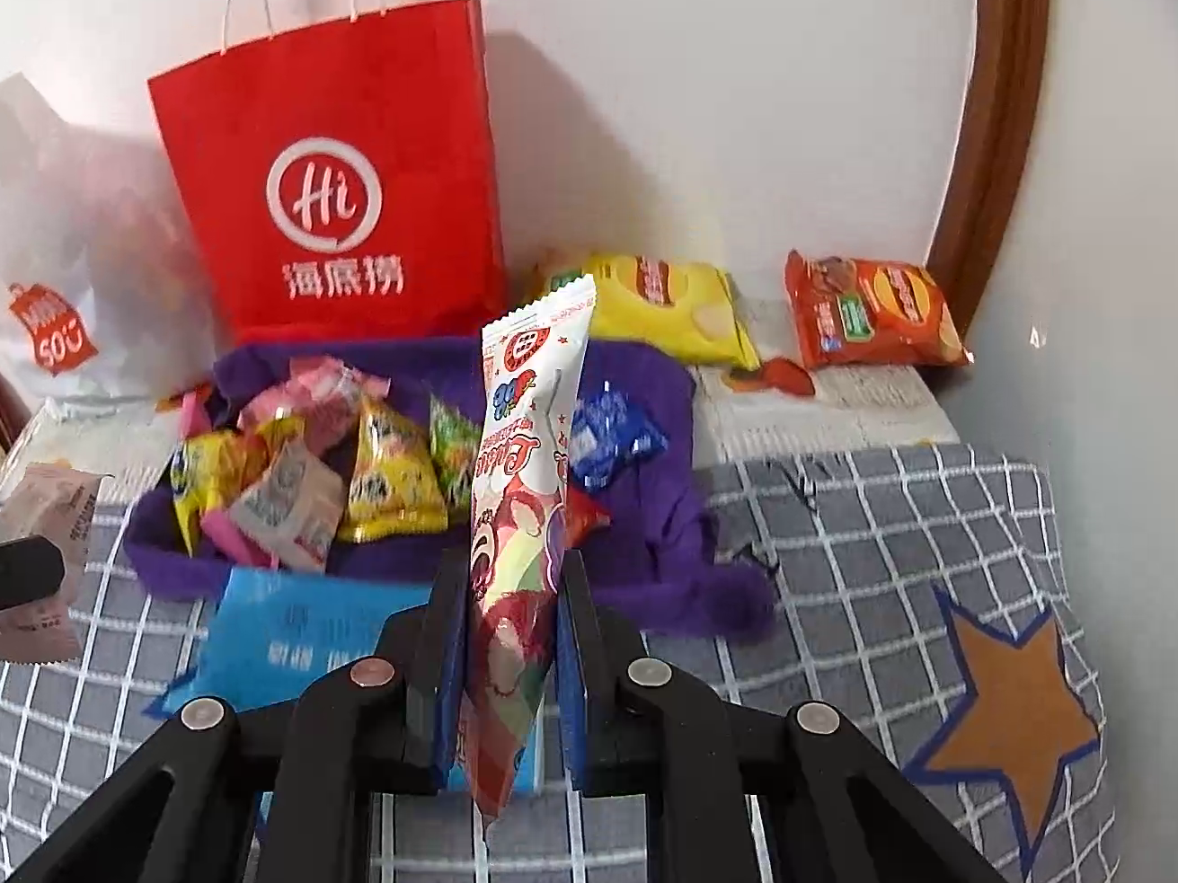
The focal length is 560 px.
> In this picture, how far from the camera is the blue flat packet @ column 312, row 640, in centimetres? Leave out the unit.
21.3
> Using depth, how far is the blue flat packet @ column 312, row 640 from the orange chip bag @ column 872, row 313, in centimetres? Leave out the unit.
48.4
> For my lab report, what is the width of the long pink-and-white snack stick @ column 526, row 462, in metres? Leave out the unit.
0.018
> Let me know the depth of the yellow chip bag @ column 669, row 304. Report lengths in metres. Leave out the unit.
0.417
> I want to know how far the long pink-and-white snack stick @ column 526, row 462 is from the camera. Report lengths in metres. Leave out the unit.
0.108
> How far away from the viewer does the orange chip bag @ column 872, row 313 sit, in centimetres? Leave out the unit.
40.5
